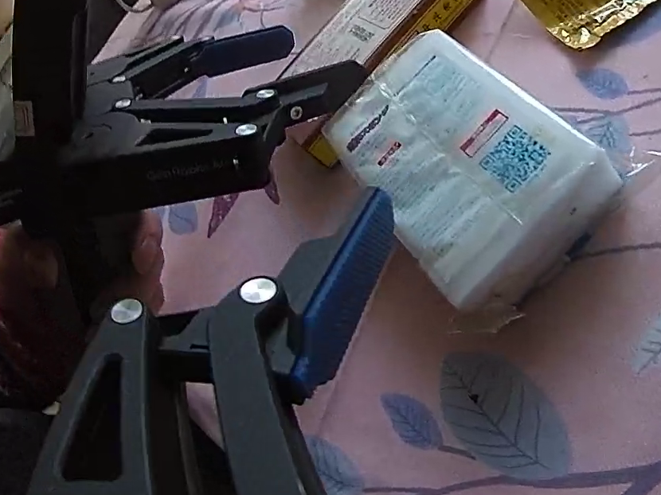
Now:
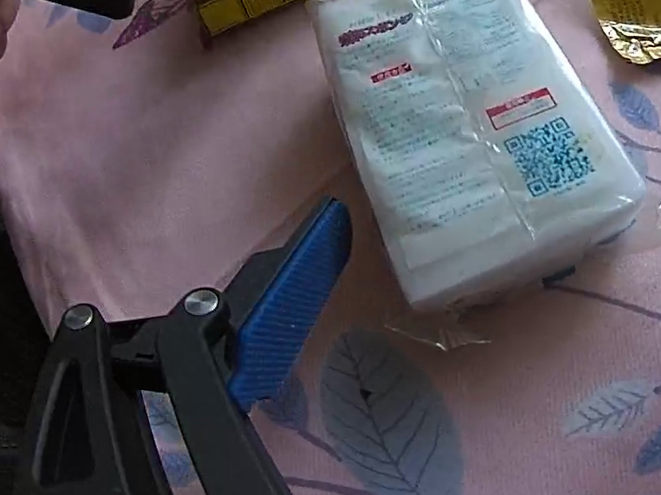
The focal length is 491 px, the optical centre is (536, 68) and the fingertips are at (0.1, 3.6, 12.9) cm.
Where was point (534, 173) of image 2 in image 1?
[507, 176]
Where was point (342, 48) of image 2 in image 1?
[351, 153]
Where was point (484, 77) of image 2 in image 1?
[451, 124]
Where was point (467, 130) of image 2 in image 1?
[452, 168]
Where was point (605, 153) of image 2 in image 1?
[556, 136]
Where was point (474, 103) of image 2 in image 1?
[450, 147]
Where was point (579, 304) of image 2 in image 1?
[606, 261]
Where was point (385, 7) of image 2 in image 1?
[369, 109]
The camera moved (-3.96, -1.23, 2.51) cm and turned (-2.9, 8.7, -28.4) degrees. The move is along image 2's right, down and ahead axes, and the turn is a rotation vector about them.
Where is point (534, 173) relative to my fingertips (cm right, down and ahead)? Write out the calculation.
Same point in image 1: (507, 176)
Lens distortion: small
Corrected for the turn = (507, 176) rotated by (2.9, -8.7, 28.4) degrees = (391, 108)
Shift in x = 391 - 534 = -143 px
Pixels from centre = 391 - 536 = -145 px
Depth = (focal length · move right - pixels from centre · move ahead) / shift = (491 · (-3.96) - (-145) · 2.51) / (-143) = (-1944.36 - (-363.95)) / (-143) = -1580.41 / (-143) = 11.1 cm
Right of the camera = (x - centre x) · depth / focal length = (534 - 536) · 11.1 / 491 = 0.0 cm
Down from the camera = (y - centre y) · depth / focal length = (173 - 68) · 11.1 / 491 = 2.4 cm
From the fingertips = (right, down, depth) - fingertips = (0.0, 2.4, 11.1) - (0.1, 3.6, 12.9) = (-0.1, -1.2, -1.8) cm
Would closing now pinch that exact spot? maybe
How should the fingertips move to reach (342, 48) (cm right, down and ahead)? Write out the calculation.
Same point in image 1: (351, 153)
Lens distortion: small
Corrected for the turn = (351, 153) rotated by (2.9, -8.7, 28.4) degrees = (250, 10)
Shift in x = 250 - 342 = -92 px
Pixels from centre = 250 - 536 = -286 px
Depth = (focal length · move right - pixels from centre · move ahead) / shift = (491 · (-3.96) - (-286) · 2.51) / (-92) = (-1944.36 - (-717.86)) / (-92) = -1226.5 / (-92) = 13.3 cm
Right of the camera ≈ -5.6 cm
Down from the camera ≈ -0.6 cm
From the fingertips = (right, down, depth) - fingertips = (-5.6, -0.6, 13.3) - (0.1, 3.6, 12.9) = (-5.7, -4.2, 0.4) cm
Would closing now pinch that exact spot? no
